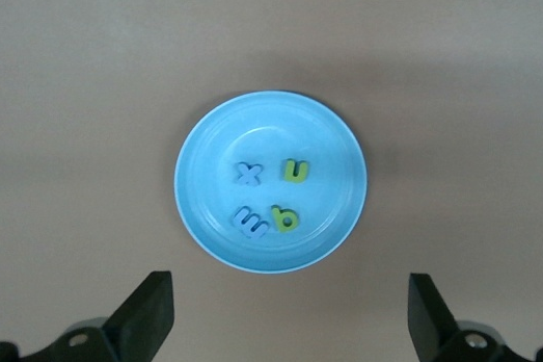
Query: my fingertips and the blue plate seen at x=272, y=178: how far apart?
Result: 0.279 meters
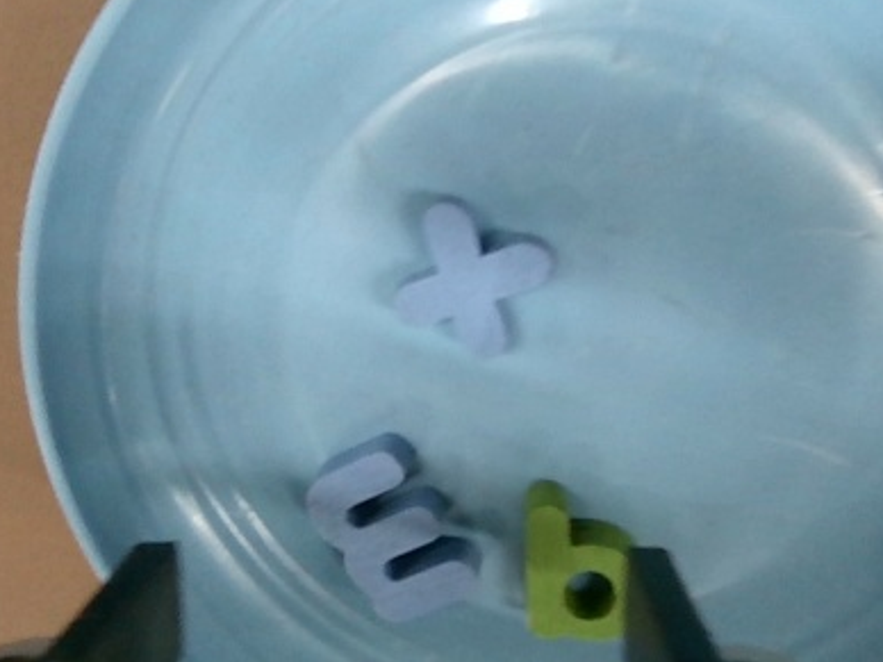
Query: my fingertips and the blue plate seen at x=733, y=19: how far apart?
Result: 0.121 meters
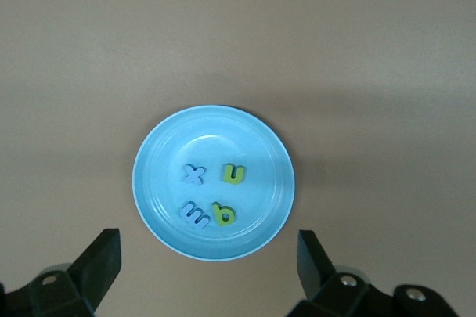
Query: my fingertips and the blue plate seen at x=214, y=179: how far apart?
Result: 0.227 meters
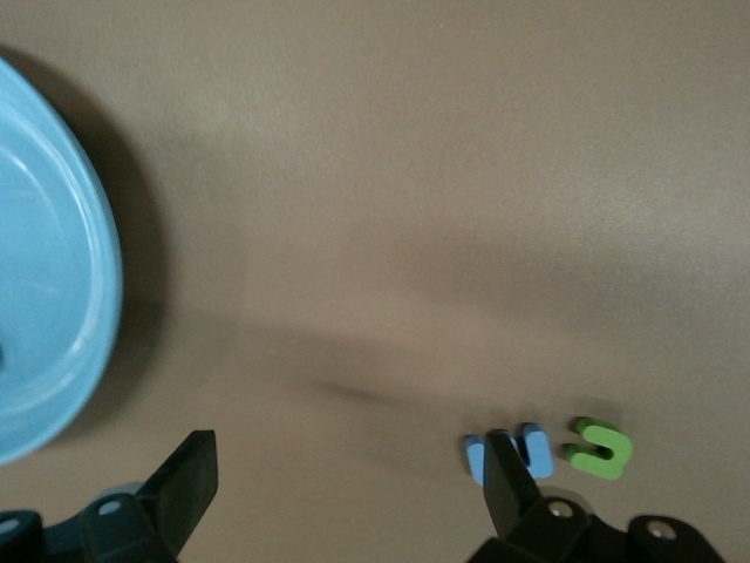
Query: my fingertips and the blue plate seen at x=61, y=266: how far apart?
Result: 0.159 meters
